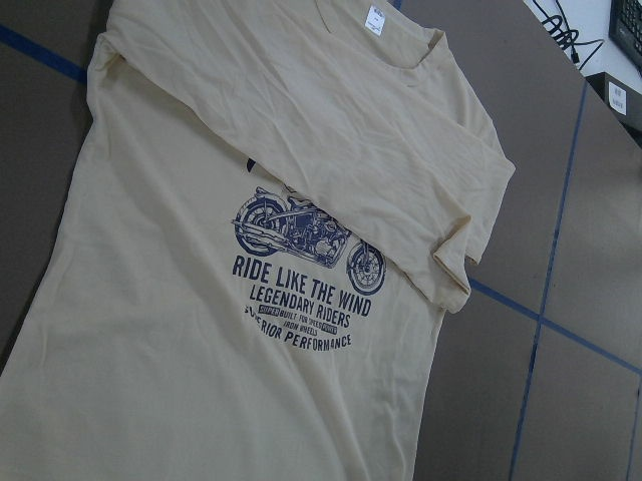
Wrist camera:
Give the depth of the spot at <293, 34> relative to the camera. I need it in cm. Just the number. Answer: 41
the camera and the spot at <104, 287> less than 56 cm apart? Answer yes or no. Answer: Yes.
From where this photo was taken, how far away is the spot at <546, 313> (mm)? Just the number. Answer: 675
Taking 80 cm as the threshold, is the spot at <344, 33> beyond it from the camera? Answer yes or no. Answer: No.
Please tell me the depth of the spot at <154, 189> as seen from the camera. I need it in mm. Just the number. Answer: 340
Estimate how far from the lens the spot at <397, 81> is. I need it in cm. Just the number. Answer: 49
